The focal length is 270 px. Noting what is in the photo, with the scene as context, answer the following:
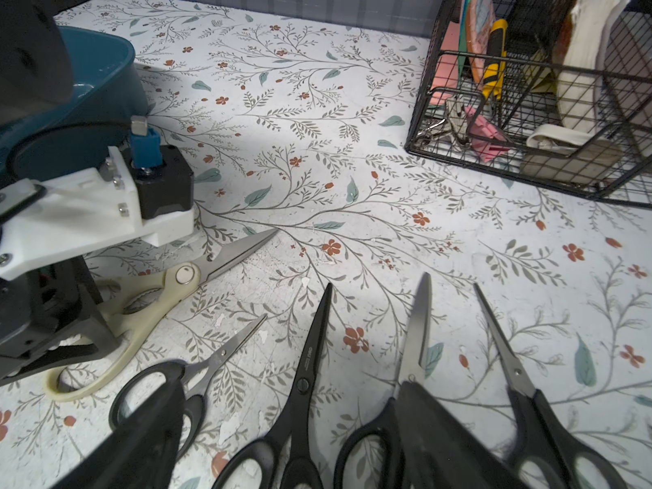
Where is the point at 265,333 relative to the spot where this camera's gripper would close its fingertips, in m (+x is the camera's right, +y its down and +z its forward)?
(-0.036, 0.015, 0.114)

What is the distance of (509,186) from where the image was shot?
0.302 metres

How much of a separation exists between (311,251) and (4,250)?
0.628 ft

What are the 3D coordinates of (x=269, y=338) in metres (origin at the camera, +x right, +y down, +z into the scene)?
(-0.045, 0.067, 0.208)

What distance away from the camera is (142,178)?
0.128 m

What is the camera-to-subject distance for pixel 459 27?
1.060 feet

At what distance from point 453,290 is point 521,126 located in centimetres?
23.1

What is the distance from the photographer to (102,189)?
0.124m

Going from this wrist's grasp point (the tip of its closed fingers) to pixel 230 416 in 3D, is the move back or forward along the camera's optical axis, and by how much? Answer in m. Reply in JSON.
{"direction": "forward", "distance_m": 0.085}

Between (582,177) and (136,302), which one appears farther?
(582,177)

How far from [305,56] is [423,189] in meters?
0.272

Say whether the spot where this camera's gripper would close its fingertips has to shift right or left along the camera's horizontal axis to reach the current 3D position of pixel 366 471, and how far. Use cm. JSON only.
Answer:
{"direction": "right", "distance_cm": 3.5}

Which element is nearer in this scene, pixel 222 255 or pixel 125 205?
pixel 125 205

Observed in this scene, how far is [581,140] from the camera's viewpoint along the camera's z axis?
28.6cm

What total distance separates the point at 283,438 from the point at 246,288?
103 mm

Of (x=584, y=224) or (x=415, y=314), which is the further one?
(x=584, y=224)

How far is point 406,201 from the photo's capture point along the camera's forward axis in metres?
0.284

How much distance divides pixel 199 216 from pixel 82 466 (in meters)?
0.223

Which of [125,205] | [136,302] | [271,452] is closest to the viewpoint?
[125,205]

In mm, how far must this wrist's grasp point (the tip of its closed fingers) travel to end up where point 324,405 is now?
110

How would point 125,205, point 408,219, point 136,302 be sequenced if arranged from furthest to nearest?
point 408,219 > point 136,302 > point 125,205

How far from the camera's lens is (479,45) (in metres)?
0.351

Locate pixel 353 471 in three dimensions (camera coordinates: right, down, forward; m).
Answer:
(0.016, 0.131, 0.175)

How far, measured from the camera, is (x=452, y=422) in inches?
3.01

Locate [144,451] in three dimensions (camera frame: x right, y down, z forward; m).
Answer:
(-0.047, 0.050, 0.067)

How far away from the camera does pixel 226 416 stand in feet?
0.592

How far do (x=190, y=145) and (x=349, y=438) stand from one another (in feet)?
1.002
